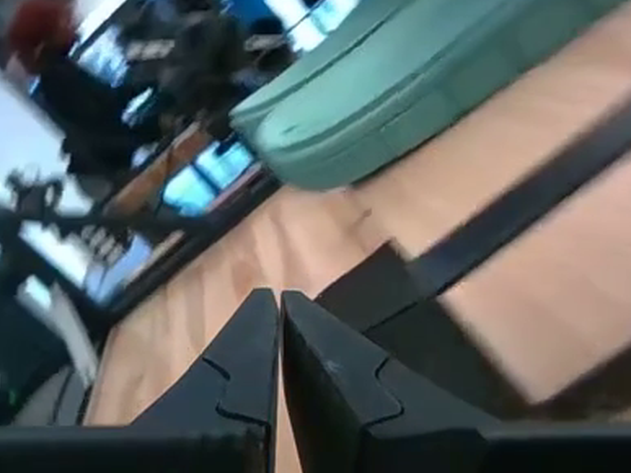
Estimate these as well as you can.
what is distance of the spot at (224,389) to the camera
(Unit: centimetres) 6.6 cm from the camera.
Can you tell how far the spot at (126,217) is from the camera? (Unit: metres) Its depth is about 0.715 m.
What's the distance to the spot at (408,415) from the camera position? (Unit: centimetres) Depth: 6.4 cm.
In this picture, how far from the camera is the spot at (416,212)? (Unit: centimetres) It's roughly 17.3 cm from the lens.
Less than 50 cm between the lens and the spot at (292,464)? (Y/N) Y
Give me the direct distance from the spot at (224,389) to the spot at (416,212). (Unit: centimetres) About 11.9 cm apart.
